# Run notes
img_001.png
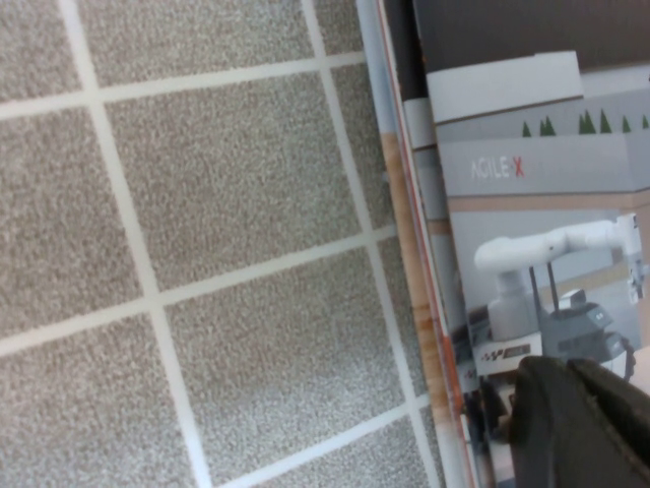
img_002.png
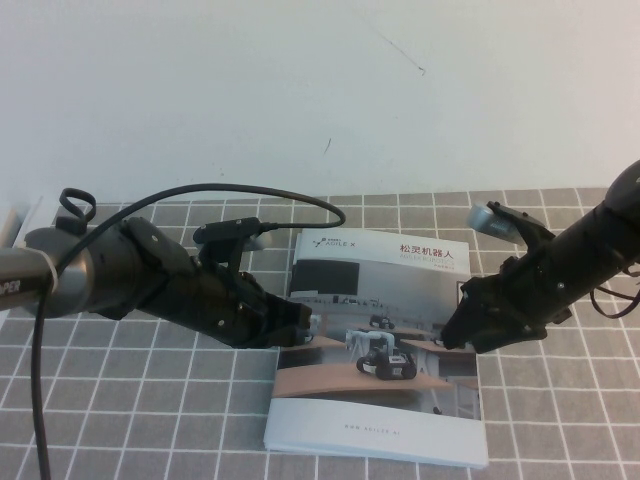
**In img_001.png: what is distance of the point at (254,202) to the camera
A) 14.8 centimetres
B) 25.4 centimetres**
A)

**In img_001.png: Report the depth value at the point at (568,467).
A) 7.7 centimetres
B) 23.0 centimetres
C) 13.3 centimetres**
A)

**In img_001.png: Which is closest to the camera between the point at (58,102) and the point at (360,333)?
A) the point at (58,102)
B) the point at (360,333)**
A)

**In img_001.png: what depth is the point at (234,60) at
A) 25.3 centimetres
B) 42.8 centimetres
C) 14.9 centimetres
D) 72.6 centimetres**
C)

